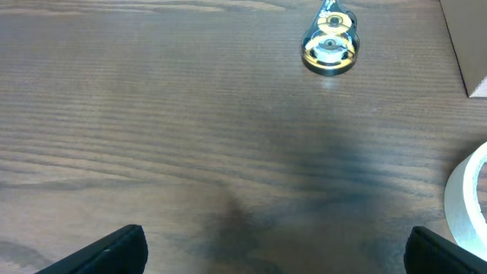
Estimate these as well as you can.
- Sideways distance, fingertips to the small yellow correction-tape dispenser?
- Right 1.8 in.
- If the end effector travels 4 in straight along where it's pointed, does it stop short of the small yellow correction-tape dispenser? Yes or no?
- Yes.
